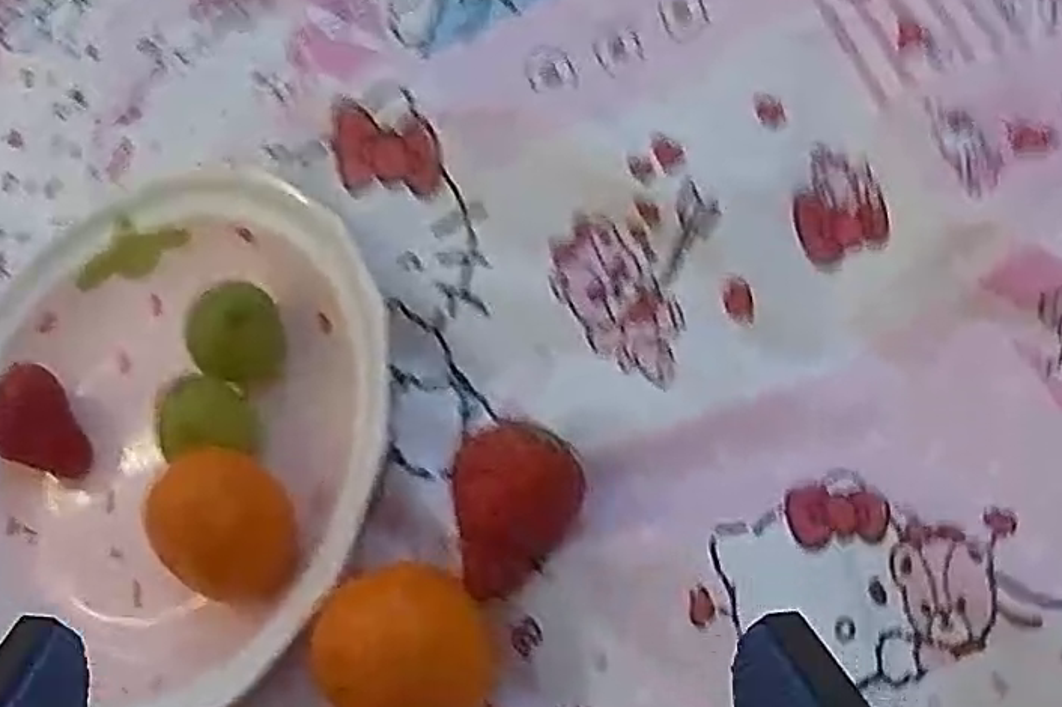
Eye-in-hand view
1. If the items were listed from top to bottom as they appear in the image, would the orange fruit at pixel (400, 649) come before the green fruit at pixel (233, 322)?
no
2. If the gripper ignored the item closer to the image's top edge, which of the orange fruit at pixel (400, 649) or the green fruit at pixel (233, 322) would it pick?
the orange fruit
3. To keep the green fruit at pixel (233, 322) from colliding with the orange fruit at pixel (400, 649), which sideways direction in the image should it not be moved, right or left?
right
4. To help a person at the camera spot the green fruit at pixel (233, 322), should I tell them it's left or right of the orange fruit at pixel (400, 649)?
left
